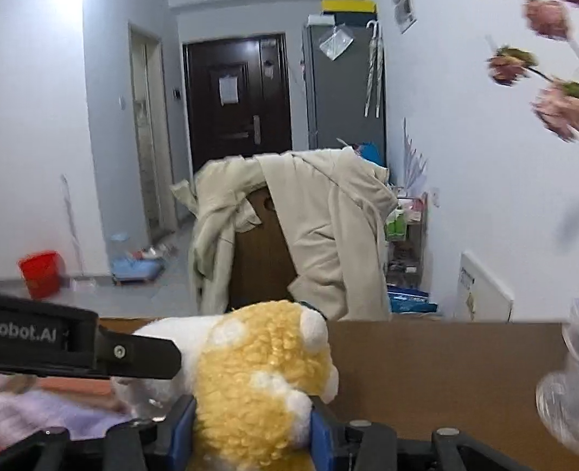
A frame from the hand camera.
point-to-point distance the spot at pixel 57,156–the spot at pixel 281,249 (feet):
7.3
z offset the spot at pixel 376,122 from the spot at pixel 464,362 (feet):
7.9
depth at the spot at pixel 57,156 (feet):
8.2
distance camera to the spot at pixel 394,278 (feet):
6.7
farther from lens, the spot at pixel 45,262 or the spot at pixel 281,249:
spot at pixel 45,262
